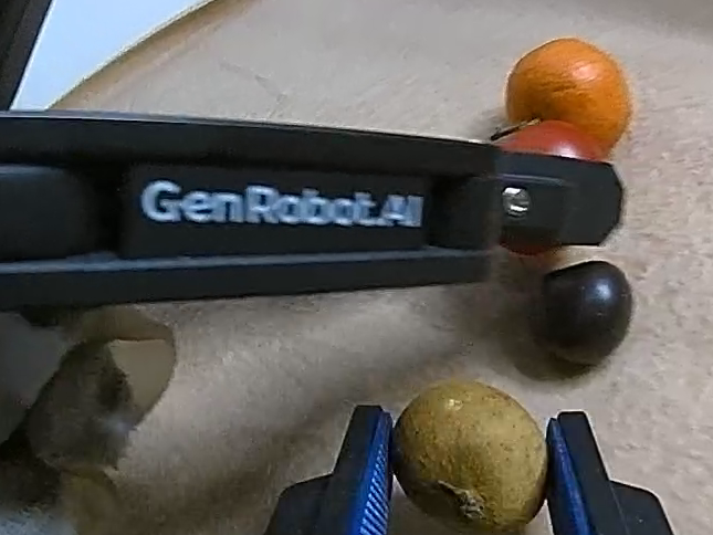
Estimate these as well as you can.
Suppose we store range-from-camera for the small orange fruit at pixel (568, 81) and the small brown-green round fruit at pixel (470, 455). Which gets the minimum of the two ranges, the small orange fruit at pixel (568, 81) or the small brown-green round fruit at pixel (470, 455)?
Answer:
the small brown-green round fruit
Would the NumPy slice img[:, :img.shape[1] // 2] include the small orange fruit at pixel (568, 81)?
Answer:
no
Would the small brown-green round fruit at pixel (470, 455) need a longer hook than the small orange fruit at pixel (568, 81) to pull it in to the camera?
Answer:
no
To push the small brown-green round fruit at pixel (470, 455) toward the dark round fruit at pixel (587, 301), which side of the small brown-green round fruit at pixel (470, 455) does my hand go on, right or left, from the camera's view?
Answer:
left
Which side of the dark round fruit at pixel (587, 301) is the midpoint between the dark round fruit at pixel (587, 301) and the small brown-green round fruit at pixel (470, 455), right or left?
Answer:
left
